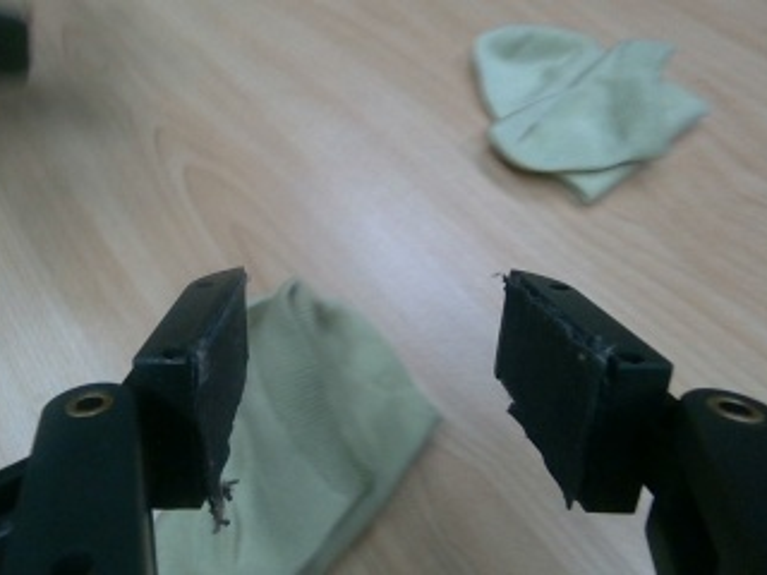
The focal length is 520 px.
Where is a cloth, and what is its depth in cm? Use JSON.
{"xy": [590, 113], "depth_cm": 22.6}
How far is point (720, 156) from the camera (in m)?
0.231
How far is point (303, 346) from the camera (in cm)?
19.4
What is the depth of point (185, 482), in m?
0.076
